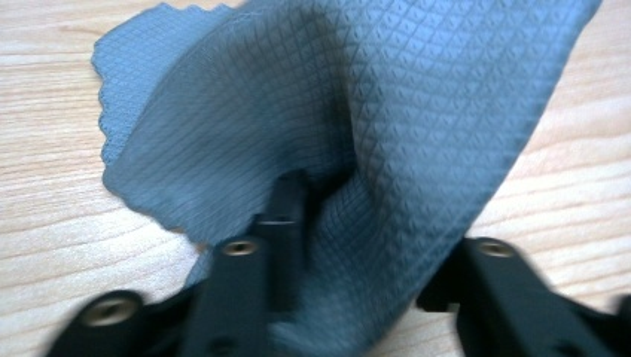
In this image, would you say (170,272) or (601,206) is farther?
(601,206)

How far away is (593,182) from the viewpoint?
12.6 centimetres

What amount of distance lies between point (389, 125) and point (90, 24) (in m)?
0.158

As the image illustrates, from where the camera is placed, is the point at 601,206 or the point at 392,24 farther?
the point at 601,206

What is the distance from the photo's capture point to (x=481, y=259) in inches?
2.64

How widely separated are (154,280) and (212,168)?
4.0 centimetres

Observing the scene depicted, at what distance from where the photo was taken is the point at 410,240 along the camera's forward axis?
0.229ft

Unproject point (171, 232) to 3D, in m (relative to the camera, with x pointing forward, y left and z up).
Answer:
(0.099, 0.044, -0.017)

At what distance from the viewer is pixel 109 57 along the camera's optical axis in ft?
0.422

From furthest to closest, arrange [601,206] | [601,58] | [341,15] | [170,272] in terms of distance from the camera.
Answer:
[601,58], [601,206], [170,272], [341,15]

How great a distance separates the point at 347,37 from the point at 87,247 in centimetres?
10.2

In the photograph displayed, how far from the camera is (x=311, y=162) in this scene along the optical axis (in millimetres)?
93

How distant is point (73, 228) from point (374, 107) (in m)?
0.104

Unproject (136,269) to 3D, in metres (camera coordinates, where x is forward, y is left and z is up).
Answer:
(0.101, 0.056, -0.029)

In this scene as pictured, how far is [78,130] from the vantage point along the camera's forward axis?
123 mm

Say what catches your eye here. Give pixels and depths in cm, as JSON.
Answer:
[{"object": "cloth", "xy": [357, 118], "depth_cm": 7.0}]

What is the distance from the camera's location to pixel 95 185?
113 mm

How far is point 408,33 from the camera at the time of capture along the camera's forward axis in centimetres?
6.8
